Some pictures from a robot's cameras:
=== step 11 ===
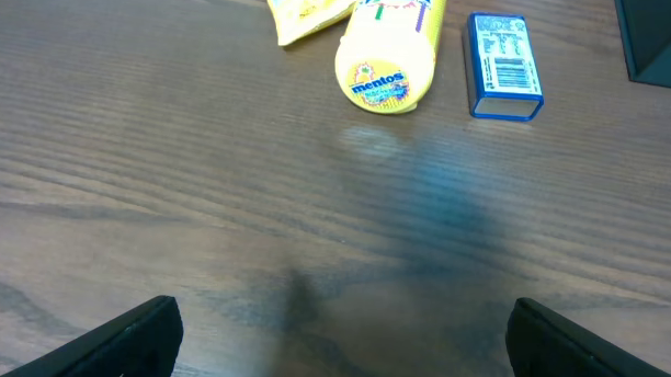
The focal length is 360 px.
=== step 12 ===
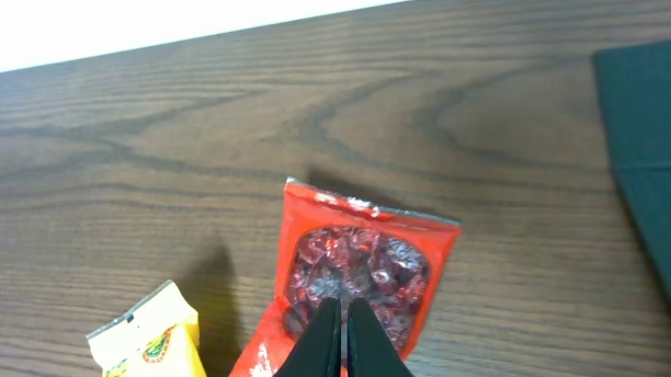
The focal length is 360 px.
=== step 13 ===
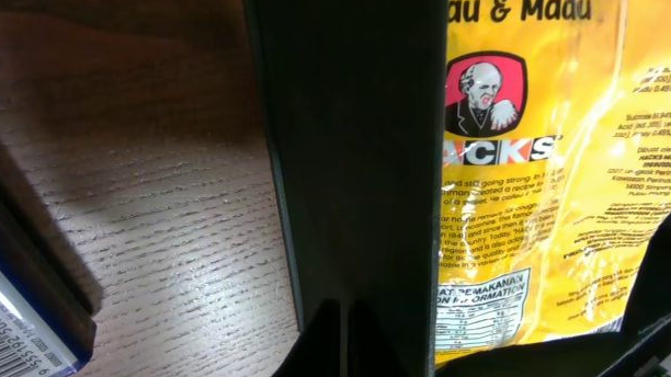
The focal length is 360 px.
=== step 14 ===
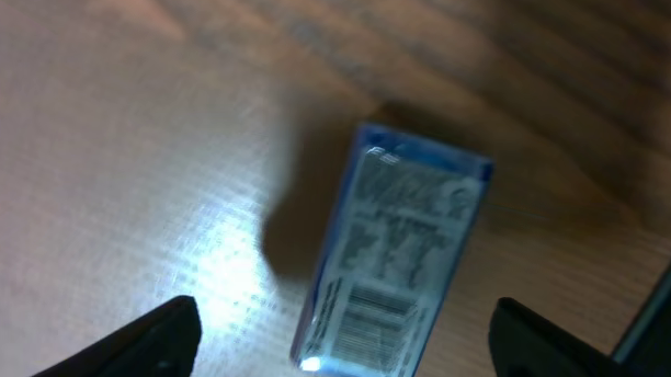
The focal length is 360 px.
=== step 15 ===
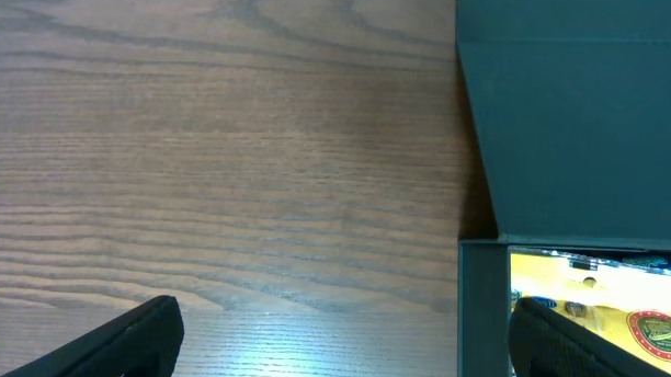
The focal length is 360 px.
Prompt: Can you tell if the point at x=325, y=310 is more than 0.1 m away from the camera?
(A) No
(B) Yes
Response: B

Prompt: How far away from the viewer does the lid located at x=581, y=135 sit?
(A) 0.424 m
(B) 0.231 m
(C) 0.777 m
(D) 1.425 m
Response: B

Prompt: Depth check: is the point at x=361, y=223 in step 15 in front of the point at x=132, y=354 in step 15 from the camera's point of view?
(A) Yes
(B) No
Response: B

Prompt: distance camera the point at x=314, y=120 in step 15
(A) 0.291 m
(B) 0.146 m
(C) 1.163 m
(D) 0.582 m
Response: A

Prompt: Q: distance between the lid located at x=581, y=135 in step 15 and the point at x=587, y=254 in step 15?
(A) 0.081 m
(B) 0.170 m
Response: A

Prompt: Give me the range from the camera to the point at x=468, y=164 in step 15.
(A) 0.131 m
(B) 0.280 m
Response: B

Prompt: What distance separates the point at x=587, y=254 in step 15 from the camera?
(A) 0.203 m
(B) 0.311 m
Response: A

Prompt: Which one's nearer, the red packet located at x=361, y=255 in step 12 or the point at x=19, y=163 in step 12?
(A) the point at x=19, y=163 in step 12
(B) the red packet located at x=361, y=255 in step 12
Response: B

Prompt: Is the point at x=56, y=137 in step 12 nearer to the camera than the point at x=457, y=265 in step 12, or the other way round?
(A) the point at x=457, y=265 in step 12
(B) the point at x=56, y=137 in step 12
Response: A

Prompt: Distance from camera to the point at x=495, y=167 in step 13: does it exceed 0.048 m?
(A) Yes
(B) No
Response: A

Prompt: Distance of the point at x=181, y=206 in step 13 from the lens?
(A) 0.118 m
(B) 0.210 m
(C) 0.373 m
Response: A

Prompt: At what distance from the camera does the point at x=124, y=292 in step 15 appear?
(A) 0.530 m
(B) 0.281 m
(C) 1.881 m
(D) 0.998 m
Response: B

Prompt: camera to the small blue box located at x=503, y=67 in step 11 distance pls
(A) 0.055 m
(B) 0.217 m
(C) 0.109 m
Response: B

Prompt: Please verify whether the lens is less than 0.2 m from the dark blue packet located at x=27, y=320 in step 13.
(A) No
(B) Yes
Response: B

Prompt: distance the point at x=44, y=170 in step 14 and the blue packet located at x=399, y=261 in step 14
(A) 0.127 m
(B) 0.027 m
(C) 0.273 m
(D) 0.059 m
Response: A

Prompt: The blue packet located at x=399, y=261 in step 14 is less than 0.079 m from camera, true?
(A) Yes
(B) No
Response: B

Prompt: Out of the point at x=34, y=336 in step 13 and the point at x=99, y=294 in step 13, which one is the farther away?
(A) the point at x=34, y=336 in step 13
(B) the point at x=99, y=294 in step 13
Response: B

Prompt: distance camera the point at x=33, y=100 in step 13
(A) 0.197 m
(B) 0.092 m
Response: B

